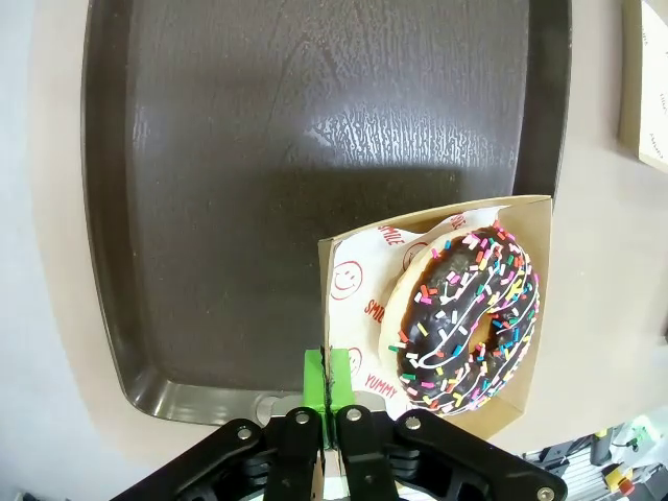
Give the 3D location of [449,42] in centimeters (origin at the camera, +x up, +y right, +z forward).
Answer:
(12.8, 7.0, 19.5)

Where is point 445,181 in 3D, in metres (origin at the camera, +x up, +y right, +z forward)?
(0.046, 0.070, 0.226)

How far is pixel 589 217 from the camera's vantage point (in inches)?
9.71

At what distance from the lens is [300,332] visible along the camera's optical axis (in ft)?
0.840

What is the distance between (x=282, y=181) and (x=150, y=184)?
8.3 cm

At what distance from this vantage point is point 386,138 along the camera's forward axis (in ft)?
0.702

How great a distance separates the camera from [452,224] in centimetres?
16.0

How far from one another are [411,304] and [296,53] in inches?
5.90

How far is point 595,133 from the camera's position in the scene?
8.78 inches

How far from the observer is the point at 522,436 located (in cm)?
33.2

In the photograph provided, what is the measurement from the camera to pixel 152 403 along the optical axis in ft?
0.829

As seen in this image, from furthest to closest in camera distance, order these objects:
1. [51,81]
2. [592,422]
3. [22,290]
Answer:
[592,422]
[22,290]
[51,81]

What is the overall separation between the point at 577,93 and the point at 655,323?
0.908 feet

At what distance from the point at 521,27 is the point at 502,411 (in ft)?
0.808

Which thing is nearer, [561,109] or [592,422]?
[561,109]

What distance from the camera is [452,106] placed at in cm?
21.0

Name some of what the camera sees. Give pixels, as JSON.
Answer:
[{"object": "paper-lined cardboard box", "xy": [361, 266]}]

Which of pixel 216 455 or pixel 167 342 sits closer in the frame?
pixel 216 455
